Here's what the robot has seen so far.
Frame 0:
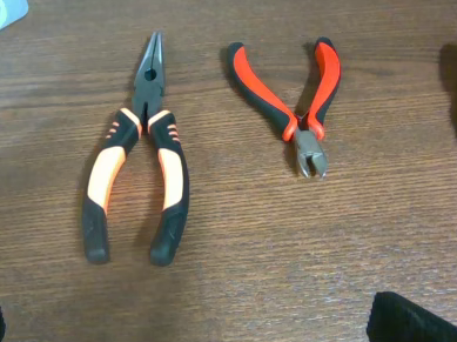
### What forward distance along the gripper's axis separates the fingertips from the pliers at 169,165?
Approximately 0.115 m.

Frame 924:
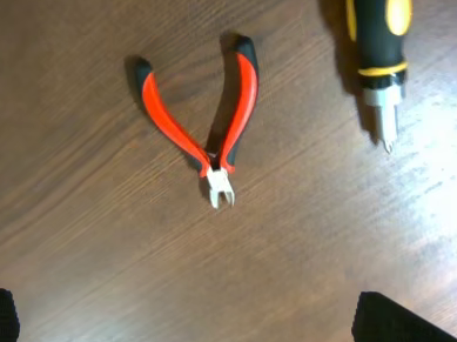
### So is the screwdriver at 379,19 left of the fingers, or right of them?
Going by the photo, right.

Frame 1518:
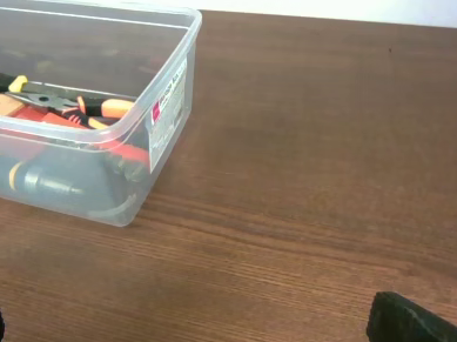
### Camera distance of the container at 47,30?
0.389 m.

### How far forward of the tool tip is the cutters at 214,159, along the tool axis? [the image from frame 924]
About 0.161 m.

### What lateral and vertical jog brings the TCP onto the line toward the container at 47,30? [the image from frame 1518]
The offset is 0.143 m to the left and 0.039 m up.

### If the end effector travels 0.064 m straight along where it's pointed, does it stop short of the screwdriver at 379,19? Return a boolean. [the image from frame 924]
True

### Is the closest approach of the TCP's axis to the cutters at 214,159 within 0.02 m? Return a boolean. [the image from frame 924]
False

